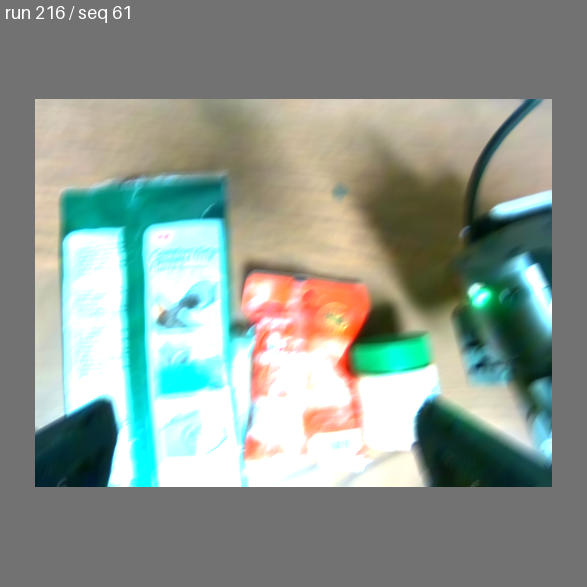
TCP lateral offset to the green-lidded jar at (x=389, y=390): right by 101 mm
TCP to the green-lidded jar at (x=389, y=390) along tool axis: 146 mm
